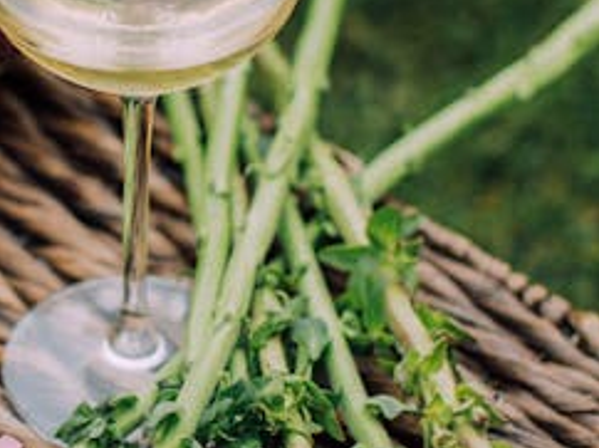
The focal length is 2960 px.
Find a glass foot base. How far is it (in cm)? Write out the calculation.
Position in the image: (82, 352)
Endpoints: (8, 394), (186, 288)
Size in the image = √((186 − 8)² + (394 − 288)²) = 207 px
Physical size ≈ 6.2 cm
Distance from the camera = focal length × physical size / size in the image = 2960 × 6.2 / 207 = 88.7 cm
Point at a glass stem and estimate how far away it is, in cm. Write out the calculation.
Position in the image: (134, 243)
Endpoints: (137, 97), (137, 365)
Size in the image = 365 − 97 = 268 px
Physical size ≈ 7.9 cm
Distance from the camera = focal length × physical size / size in the image = 2960 × 7.9 / 268 = 87.3 cm
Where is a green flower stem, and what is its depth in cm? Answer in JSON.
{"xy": [273, 169], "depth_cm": 89.9}
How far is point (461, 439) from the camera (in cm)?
81.4
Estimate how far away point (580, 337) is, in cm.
90.8
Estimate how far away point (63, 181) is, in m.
0.964
